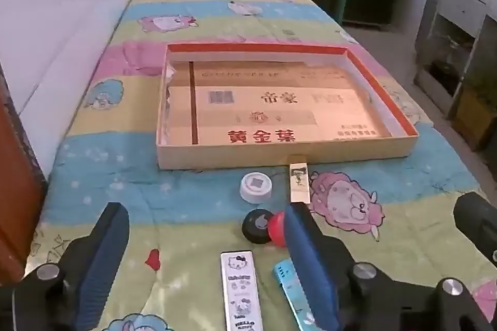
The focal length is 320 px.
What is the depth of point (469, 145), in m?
1.07
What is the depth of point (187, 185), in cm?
29.9
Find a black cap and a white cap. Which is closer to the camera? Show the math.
Black cap: pixel (257, 226), depth ≈ 25.3 cm
White cap: pixel (256, 187), depth ≈ 28.5 cm
Comparison: 25.3 < 28.5
Answer: black cap
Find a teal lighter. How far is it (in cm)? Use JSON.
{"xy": [297, 303], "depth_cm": 20.0}
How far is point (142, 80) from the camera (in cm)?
44.6
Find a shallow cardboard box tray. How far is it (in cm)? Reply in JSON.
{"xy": [289, 153], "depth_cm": 30.9}
